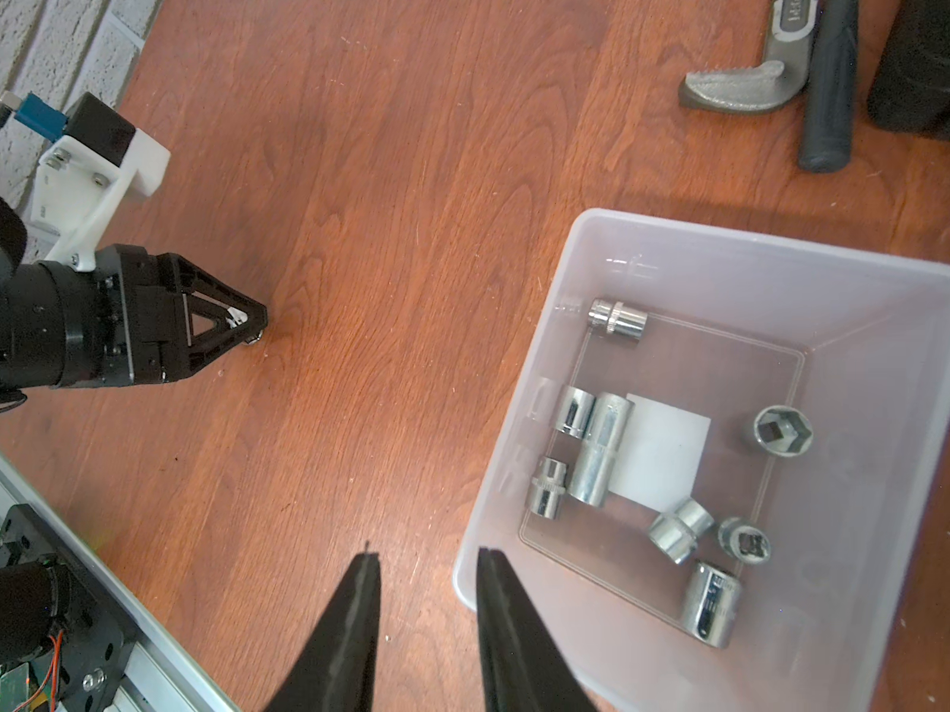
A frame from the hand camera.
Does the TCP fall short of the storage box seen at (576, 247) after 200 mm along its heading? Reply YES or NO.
NO
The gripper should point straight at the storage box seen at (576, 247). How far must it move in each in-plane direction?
55 mm to the right and 52 mm up should do it.
